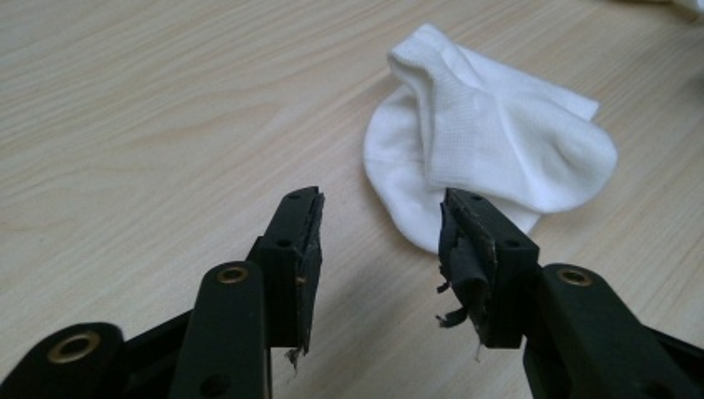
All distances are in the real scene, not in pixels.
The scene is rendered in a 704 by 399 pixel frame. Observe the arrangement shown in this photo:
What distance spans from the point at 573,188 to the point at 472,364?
74 mm

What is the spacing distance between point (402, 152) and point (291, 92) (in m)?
0.066

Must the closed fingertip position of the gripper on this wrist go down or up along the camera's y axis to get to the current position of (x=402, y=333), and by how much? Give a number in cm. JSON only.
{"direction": "down", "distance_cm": 3.7}

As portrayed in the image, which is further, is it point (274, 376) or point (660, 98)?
point (660, 98)

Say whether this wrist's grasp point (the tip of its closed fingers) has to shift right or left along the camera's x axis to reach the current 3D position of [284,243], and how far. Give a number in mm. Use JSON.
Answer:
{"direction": "left", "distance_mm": 24}

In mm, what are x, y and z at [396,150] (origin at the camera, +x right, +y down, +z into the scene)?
(18, -20, 148)

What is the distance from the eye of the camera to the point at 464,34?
7.99 inches

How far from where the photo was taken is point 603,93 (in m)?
0.181

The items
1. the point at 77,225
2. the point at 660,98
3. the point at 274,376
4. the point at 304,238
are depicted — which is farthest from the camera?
the point at 660,98

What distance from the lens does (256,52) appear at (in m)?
0.190

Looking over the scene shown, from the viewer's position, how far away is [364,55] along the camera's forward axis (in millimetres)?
191

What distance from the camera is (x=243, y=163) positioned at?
153 mm

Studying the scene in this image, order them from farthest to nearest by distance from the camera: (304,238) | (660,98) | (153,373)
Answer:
1. (660,98)
2. (304,238)
3. (153,373)

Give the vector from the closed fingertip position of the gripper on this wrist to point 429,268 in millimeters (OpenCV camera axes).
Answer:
(18, 18, 18)

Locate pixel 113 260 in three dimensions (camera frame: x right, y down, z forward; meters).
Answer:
(-0.086, 0.022, 0.130)

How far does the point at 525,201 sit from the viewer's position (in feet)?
0.435

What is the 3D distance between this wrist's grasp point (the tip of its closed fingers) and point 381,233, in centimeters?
2.5

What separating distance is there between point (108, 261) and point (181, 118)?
70 mm

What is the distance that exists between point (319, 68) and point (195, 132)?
69mm

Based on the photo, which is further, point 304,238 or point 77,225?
point 77,225

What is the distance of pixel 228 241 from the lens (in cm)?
13.5

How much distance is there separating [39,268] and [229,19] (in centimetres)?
15.4

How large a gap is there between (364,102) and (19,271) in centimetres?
15.1

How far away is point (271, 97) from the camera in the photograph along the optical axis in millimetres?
173

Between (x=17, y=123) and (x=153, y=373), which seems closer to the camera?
(x=153, y=373)

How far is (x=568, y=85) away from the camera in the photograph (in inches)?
7.24

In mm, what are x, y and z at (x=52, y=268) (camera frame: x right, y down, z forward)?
(-107, 24, 128)
